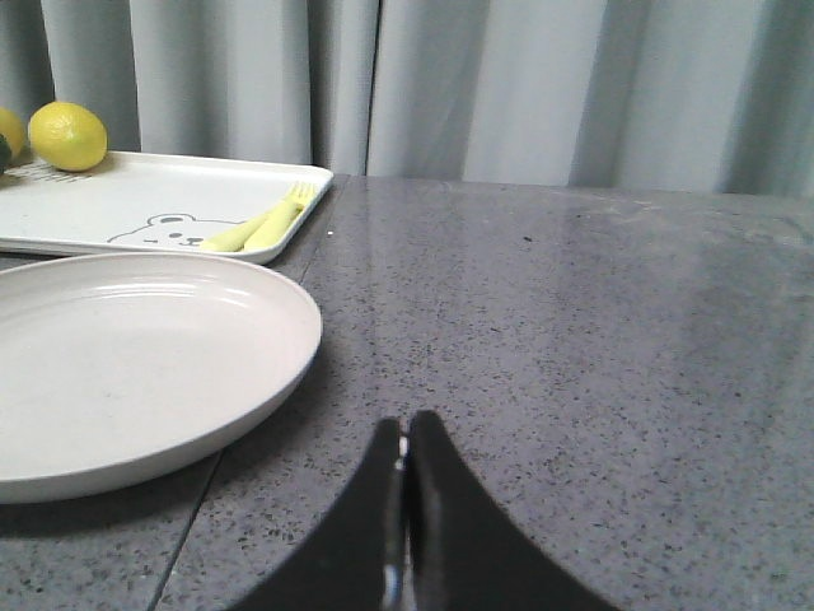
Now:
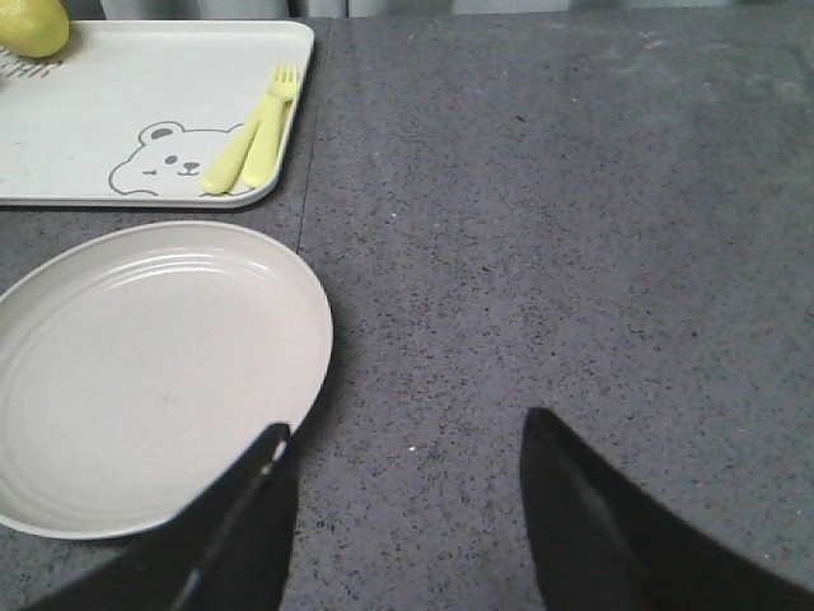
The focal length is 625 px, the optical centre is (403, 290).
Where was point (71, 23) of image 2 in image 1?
[108, 150]
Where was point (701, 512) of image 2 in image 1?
[787, 556]
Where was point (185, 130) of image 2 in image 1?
[195, 220]
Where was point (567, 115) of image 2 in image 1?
[573, 240]
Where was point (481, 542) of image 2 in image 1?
hidden
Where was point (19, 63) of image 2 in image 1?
[50, 173]
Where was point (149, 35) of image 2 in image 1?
[179, 168]
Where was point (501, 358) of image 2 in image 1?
[515, 397]
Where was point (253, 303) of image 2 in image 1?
[234, 331]
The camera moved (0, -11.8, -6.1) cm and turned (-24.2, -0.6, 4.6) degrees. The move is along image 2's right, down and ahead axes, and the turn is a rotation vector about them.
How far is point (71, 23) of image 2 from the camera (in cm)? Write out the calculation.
In image 1: (108, 150)
Lens distortion: small
Without the rotation = (108, 150) rotated by (24.2, 0.6, -4.6) degrees = (32, -143)
Shift in y = -143 - 23 = -166 px
Pixels from centre = -143 - 290 = -433 px
Depth = (focal length * move down - pixels from centre * move ahead) / shift = (625 * (-11.8) - (-433) * (-6.1)) / (-166) = (-7375 - 2641.3) / (-166) = -10016.3 / (-166) = 60.3 cm
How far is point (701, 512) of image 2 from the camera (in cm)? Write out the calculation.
In image 1: (787, 556)
Lens distortion: small
Without the rotation = (787, 556) rotated by (24.2, 0.6, -4.6) degrees = (777, 249)
Shift in y = 249 - 512 = -263 px
Pixels from centre = 249 - 290 = -41 px
Depth = (focal length * move down - pixels from centre * move ahead) / shift = (625 * (-11.8) - (-41) * (-6.1)) / (-263) = (-7375 - 250.1) / (-263) = -7625.1 / (-263) = 29.0 cm
